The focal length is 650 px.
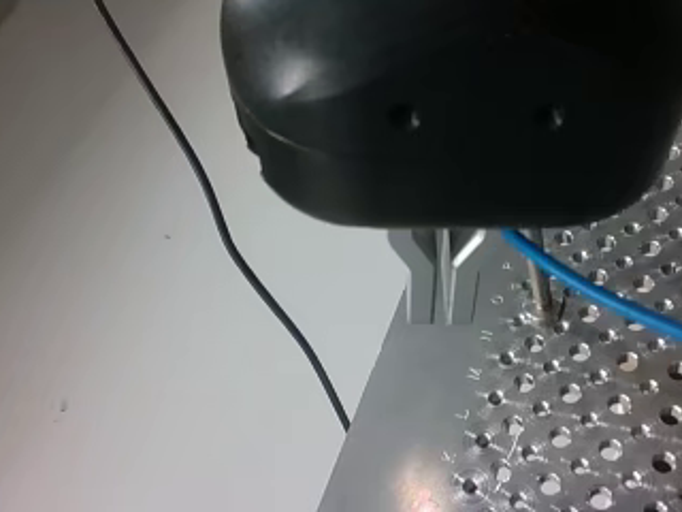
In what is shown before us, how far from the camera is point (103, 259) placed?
4.759 ft

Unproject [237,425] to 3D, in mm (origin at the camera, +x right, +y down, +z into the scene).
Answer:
(-171, 282, 1088)

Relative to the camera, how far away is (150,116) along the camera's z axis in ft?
5.59

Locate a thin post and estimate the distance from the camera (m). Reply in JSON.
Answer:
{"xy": [540, 291], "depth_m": 0.283}

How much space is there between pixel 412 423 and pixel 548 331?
0.07m

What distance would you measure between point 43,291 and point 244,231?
1.578 ft

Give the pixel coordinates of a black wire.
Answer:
(258, 286)

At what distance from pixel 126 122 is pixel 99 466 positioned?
91.5 centimetres

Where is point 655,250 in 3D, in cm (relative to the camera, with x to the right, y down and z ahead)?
(14.8, -0.3, 29.6)

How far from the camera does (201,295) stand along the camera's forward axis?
128.7cm

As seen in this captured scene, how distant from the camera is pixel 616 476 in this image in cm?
24.6

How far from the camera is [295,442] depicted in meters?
1.03

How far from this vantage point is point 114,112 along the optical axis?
1767mm

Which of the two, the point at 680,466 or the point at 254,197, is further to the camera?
the point at 254,197

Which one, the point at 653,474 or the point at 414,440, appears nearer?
the point at 653,474

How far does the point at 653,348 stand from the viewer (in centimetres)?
27.3

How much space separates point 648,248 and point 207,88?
59.57 inches

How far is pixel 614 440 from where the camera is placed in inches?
10.00

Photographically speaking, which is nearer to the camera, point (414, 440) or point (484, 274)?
point (414, 440)
